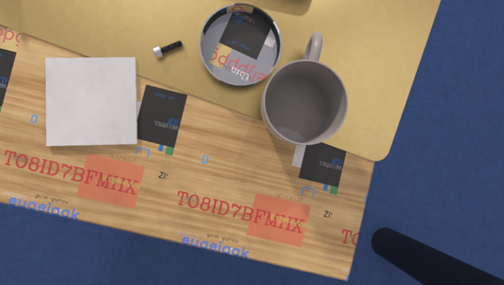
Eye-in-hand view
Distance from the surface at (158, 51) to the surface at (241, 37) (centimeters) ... 8.7 centimeters
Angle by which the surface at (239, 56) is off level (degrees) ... 0 degrees
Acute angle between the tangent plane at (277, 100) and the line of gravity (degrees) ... 90 degrees
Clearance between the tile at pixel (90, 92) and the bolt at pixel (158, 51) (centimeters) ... 2.0 centimeters
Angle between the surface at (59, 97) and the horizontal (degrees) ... 0 degrees
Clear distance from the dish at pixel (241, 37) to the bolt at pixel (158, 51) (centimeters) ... 1.8 centimeters
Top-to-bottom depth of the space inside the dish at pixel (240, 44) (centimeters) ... 1.5 centimeters
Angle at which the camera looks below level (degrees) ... 86 degrees
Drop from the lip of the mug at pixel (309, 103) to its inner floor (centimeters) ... 6.1 centimeters
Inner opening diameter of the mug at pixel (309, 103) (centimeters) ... 7.4 centimeters
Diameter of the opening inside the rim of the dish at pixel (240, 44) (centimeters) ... 8.1 centimeters
